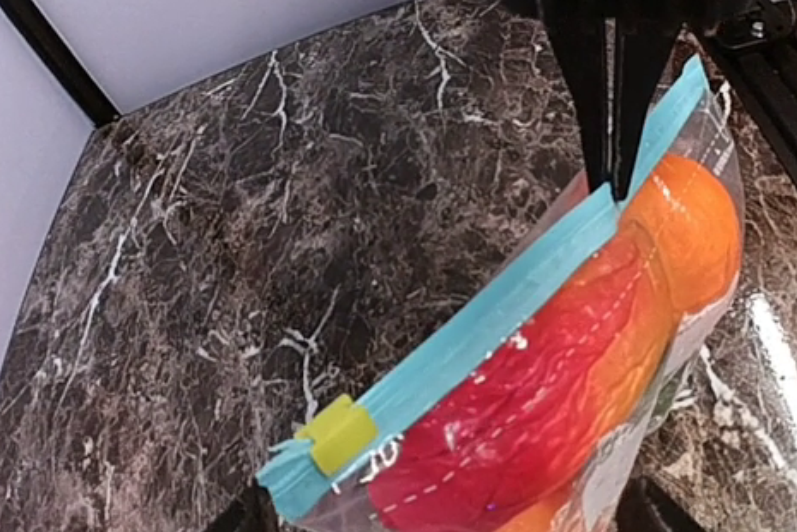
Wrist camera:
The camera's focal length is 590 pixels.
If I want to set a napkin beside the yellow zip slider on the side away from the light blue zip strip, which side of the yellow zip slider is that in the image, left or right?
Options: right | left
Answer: left
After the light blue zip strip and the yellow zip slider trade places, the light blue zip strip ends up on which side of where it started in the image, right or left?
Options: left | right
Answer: left
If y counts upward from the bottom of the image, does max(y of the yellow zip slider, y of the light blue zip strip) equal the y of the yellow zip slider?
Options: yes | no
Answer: no
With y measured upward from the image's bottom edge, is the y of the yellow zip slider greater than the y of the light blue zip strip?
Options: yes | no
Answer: no
